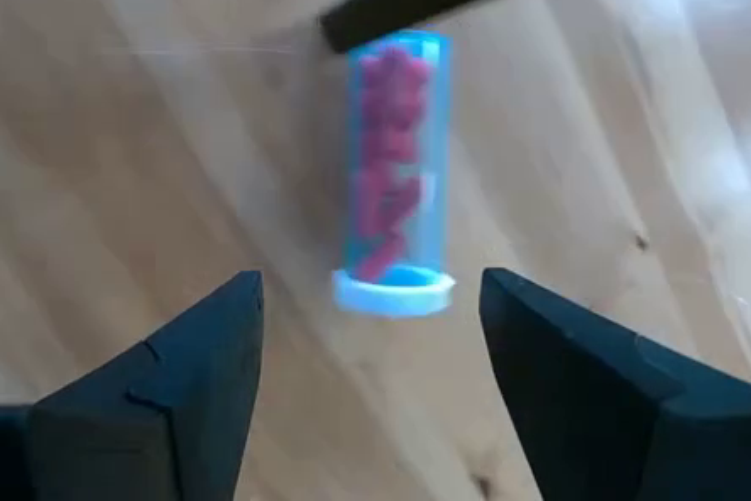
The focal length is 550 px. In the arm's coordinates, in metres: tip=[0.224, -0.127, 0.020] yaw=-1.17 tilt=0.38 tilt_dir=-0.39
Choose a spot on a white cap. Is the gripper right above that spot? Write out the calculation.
White cap: pixel (413, 297)
Where the gripper would land: (347, 268)
Gap right in the picture ~ 0.013 m
Gap up in the picture ~ -0.005 m
Picture right, in the arm's axes = (cos(yaw), sin(yaw)) = (cos(-1.17), sin(-1.17)) = (0.390, -0.921)
Picture up, in the arm's axes = (-sin(yaw), cos(yaw)) = (0.921, 0.390)
Move = gap right * picture right + gap up * picture up = 0.013 * (0.390, -0.921) + (-0.005) * (0.921, 0.390) = (0.000, -0.014) m
Target = tip + move = (0.224, -0.127) + (0.000, -0.014) = (0.224, -0.141) m
Distance to move = sqrt(0.000**2 + (-0.014)**2) = 0.014 m
Lined up (within 0.02 m)? 0.014 < 0.02, so yes
